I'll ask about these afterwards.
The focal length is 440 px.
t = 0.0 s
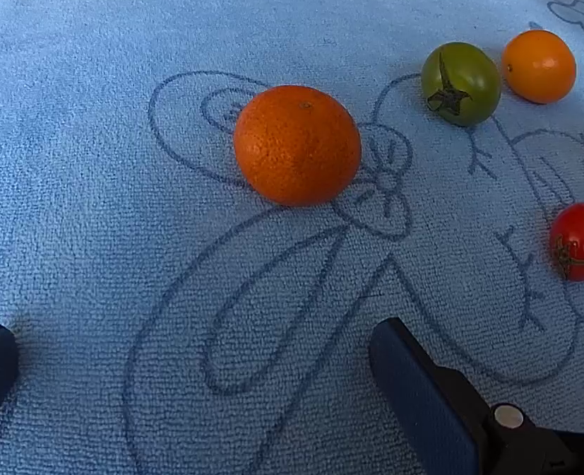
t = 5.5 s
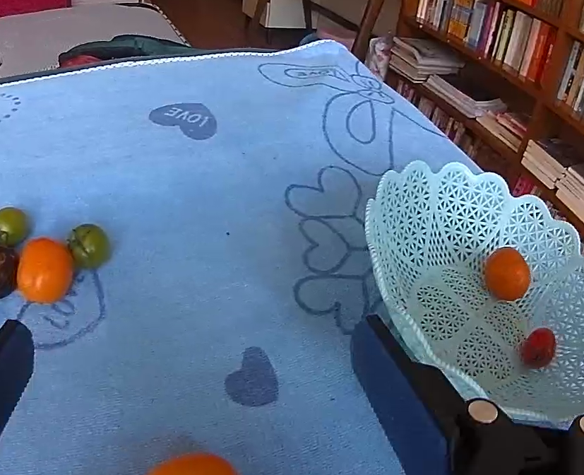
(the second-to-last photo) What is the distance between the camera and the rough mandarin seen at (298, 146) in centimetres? That's 12.1 cm.
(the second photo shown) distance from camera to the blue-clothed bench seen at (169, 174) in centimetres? Maybe 34.9 cm.
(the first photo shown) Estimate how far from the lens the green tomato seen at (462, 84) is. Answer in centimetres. Close to 15.6 cm.
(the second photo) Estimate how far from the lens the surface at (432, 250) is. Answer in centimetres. Estimated at 32.7 cm.
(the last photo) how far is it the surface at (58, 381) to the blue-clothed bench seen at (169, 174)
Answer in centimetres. I'd say 19.7 cm.
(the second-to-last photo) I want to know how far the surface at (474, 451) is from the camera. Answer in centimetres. I'd estimate 6.8 cm.
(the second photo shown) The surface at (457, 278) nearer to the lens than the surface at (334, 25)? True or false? true
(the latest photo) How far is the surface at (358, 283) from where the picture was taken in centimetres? I'd say 30.5 cm.
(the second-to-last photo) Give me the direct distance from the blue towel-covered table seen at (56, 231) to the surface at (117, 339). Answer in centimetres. Around 4.3 cm, point to point.
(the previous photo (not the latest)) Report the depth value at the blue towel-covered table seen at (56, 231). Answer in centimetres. 12.3 cm, roughly.
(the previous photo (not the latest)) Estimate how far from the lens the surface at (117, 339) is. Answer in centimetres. Around 10.9 cm.
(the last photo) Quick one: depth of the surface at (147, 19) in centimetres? Its depth is about 177.0 cm.
